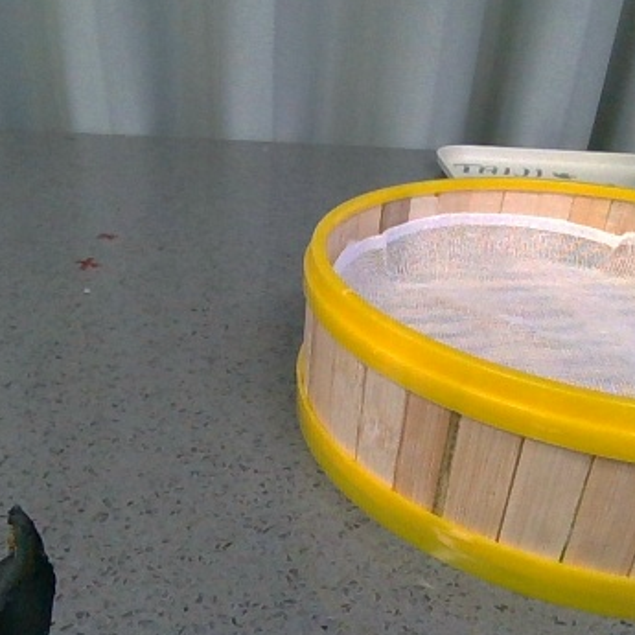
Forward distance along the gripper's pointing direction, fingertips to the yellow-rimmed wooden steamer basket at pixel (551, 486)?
3.2 inches
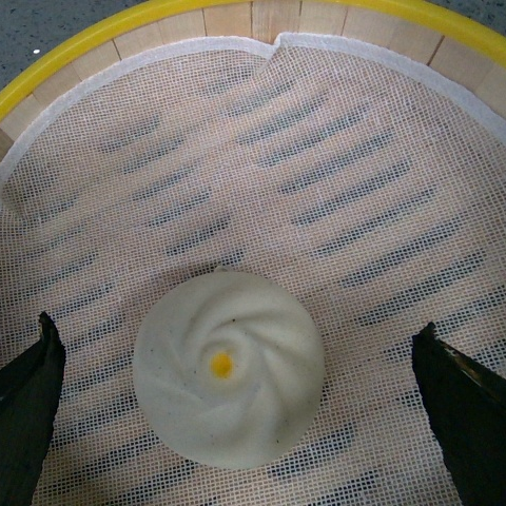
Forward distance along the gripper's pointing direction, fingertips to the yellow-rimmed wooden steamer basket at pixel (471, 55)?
2.6 inches
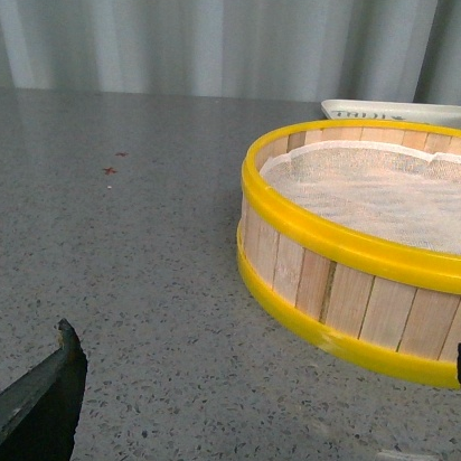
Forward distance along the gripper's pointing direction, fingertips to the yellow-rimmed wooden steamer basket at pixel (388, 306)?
3.2 inches
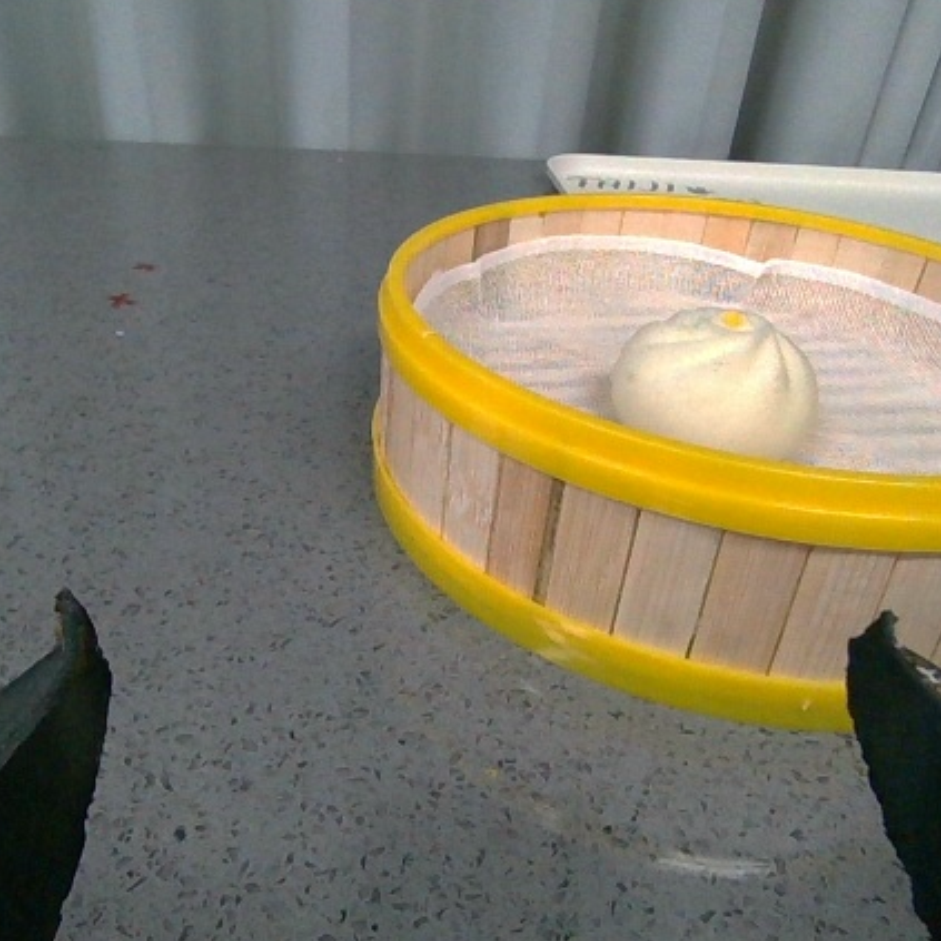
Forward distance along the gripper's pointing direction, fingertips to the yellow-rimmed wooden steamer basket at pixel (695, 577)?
3.1 inches
